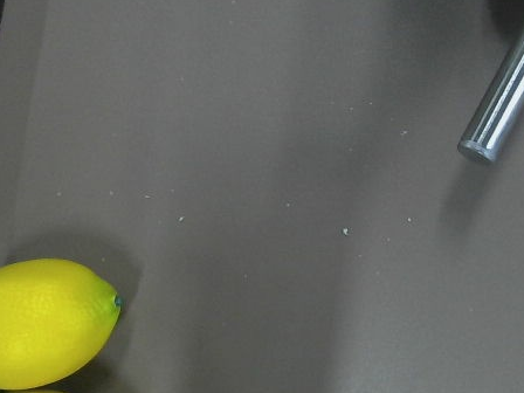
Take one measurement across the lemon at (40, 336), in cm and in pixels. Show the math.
Physical size ≈ 6.5 cm
Endpoints: (40, 260), (40, 385)
Apparent size = 385 − 260 = 125 px
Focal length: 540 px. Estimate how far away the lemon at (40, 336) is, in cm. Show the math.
Depth = focal length × physical size / apparent size = 540 × 6.5 / 125 = 28.1 cm
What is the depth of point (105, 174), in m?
0.325
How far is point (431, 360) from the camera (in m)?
0.307
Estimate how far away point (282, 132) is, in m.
0.316
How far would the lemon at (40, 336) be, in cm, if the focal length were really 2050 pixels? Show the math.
Depth = focal length × physical size / apparent size = 2050 × 6.5 / 125 = 106.6 cm
